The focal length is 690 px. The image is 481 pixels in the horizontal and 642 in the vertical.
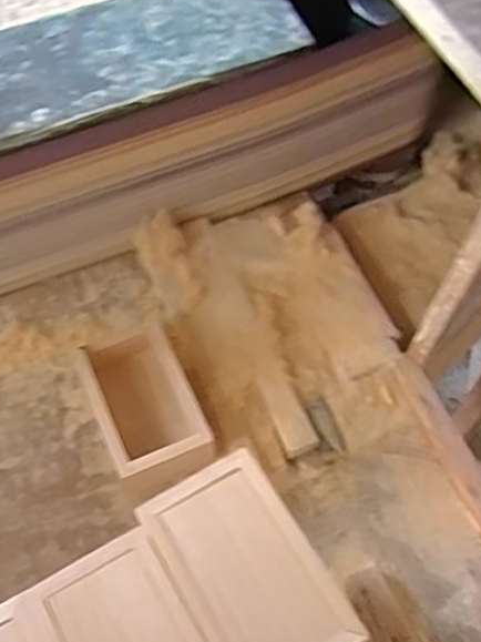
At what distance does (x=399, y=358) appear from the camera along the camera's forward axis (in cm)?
58.3

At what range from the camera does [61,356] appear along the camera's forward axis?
1.992ft

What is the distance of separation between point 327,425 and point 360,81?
0.290 meters

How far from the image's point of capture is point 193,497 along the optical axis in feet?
1.293

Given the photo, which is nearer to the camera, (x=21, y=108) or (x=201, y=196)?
(x=21, y=108)

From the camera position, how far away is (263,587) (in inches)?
14.48

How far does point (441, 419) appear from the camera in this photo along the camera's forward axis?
21.79 inches

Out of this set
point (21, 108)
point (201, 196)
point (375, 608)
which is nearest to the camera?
point (375, 608)

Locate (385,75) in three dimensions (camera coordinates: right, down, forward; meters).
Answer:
(0.122, -0.206, 0.611)

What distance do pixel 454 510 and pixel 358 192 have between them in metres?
0.382

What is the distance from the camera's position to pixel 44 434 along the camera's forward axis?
0.572 m

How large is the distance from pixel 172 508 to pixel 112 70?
1.124ft

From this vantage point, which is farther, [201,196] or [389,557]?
[201,196]

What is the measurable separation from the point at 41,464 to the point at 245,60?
0.360 m

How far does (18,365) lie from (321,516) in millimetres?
292

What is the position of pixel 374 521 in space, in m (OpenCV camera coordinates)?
(0.104, 0.156, 0.527)

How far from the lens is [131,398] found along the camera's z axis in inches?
22.92

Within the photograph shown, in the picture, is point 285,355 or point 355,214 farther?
point 355,214

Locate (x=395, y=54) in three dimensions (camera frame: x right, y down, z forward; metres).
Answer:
(0.127, -0.217, 0.595)

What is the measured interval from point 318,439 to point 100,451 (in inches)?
7.17

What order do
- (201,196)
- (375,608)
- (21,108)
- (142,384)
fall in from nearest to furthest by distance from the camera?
(375,608) < (21,108) < (142,384) < (201,196)

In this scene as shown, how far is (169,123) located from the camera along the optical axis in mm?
559

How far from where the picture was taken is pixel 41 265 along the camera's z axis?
640mm
